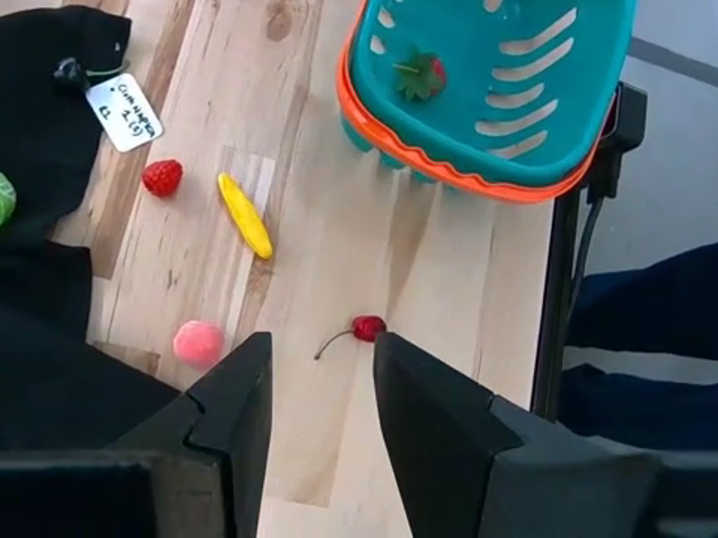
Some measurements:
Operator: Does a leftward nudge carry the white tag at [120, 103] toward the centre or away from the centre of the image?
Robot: away from the centre
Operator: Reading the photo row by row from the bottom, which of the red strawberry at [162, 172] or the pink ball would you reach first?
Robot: the pink ball
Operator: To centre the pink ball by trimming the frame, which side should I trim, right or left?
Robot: right
